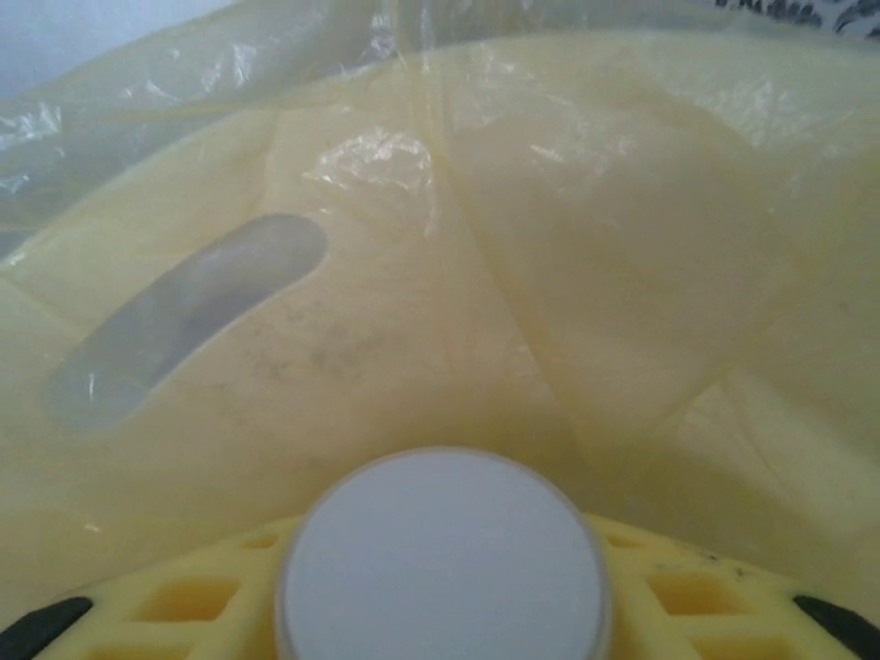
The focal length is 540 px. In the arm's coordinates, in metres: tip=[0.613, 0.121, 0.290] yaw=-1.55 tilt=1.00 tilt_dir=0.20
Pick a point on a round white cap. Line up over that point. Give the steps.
Round white cap: at (443, 557)
Going straight down, the gripper lands at: (443, 540)
Error right in the picture ~ 0.007 m
Error up in the picture ~ -0.006 m
Picture right, in the arm's axes = (cos(yaw), sin(yaw)) = (cos(-1.55), sin(-1.55)) = (0.021, -1.000)
Picture up, in the arm's axes = (-sin(yaw), cos(yaw)) = (1.000, 0.021)
Move = error right * picture right + error up * picture up = 0.007 * (0.021, -1.000) + (-0.006) * (1.000, 0.021) = (-0.006, -0.007) m
Target = tip + move = (0.613, 0.121) + (-0.006, -0.007) = (0.607, 0.114) m
Length of the move = sqrt((-0.006)**2 + (-0.007)**2) = 0.009 m
Lined up before the move (within 0.02 m)? 0.009 < 0.02, so yes
